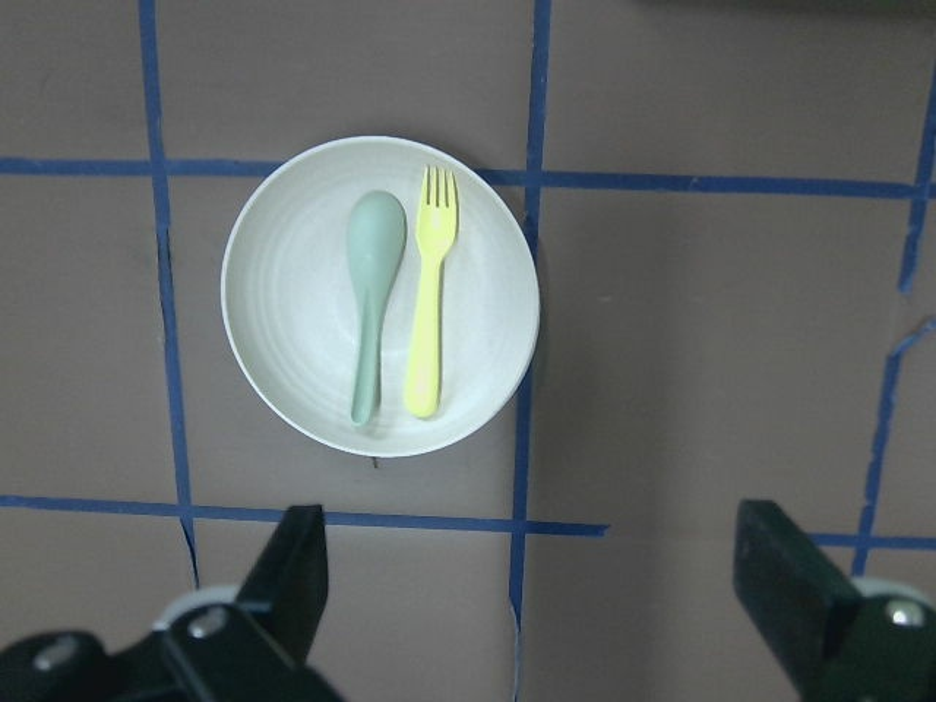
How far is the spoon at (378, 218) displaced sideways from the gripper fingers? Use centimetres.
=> Left by 8.1 cm
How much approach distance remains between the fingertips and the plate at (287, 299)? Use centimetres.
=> Approximately 28.6 cm
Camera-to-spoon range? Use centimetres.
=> Approximately 42.2 cm
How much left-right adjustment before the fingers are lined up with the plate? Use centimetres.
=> Left by 14.2 cm
